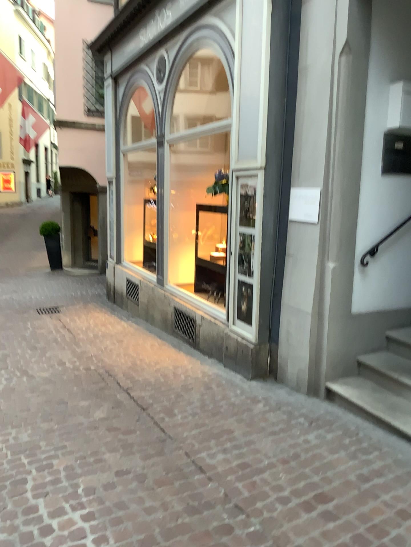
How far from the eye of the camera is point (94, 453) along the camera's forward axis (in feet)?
9.68

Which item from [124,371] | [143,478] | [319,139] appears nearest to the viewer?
[143,478]

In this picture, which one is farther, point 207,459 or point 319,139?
point 319,139

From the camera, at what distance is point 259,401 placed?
3670mm

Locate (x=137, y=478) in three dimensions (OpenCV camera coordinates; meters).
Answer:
(-0.39, 1.23, 2.64)

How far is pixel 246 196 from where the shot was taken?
4270 mm

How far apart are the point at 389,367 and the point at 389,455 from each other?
0.81 meters

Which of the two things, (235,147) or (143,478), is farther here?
(235,147)

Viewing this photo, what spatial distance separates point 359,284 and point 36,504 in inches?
110

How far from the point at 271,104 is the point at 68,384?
312 cm

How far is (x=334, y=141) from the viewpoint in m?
3.38

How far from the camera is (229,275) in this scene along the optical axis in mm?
4531

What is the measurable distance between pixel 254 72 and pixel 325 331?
235 cm

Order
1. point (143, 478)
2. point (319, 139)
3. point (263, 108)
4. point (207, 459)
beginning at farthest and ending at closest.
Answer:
1. point (263, 108)
2. point (319, 139)
3. point (207, 459)
4. point (143, 478)

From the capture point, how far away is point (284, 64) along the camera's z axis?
3.86 meters

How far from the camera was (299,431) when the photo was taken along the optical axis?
3.13m

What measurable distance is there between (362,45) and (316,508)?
120 inches

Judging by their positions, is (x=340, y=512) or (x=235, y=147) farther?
(x=235, y=147)

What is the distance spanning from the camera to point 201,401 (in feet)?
12.4

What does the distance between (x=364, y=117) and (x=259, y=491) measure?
2.76 meters

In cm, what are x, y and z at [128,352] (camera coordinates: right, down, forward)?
(-83, 93, 496)

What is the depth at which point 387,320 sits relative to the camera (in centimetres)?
382

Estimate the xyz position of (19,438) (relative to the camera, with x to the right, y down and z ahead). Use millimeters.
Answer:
(-1299, 1197, 3180)
